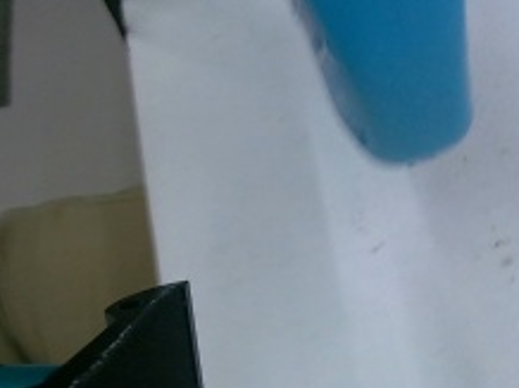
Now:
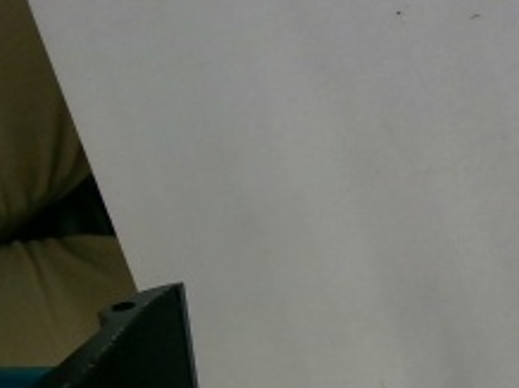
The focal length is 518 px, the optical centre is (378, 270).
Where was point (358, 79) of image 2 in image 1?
[479, 368]
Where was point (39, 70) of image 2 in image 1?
[153, 269]
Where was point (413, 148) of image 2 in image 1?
out of view
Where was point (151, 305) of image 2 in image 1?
on the gripper
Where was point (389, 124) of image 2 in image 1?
out of view
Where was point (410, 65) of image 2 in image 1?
out of view
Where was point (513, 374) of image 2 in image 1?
out of view
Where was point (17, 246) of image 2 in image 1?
out of view
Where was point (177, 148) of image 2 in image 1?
out of view
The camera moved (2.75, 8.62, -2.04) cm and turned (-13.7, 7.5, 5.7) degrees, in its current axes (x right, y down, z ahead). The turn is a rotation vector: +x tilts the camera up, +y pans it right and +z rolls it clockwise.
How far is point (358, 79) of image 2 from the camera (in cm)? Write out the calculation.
Match in image 1: (479, 368)
Lens distortion: small
Corrected for the turn = (479, 368) rotated by (13.7, -7.5, -5.7) degrees = (412, 236)
Shift in y = 236 - 79 = 157 px
Pixels from centre = 236 - 270 = -34 px
Depth = (focal length · move down - pixels from centre · move ahead) / shift = (518 · 8.62 - (-34) · (-2.04)) / 157 = (4465.16 - 69.36) / 157 = 4395.8 / 157 = 28.0 cm
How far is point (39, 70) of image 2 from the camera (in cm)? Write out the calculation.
Match in image 1: (153, 269)
Lens distortion: small
Corrected for the turn = (153, 269) rotated by (13.7, -7.5, -5.7) degrees = (54, 167)
Shift in y = 167 - 70 = 97 px
Pixels from centre = 167 - 270 = -103 px
Depth = (focal length · move down - pixels from centre · move ahead) / shift = (518 · 8.62 - (-103) · (-2.04)) / 97 = (4465.16 - 210.12) / 97 = 4255.04 / 97 = 43.9 cm
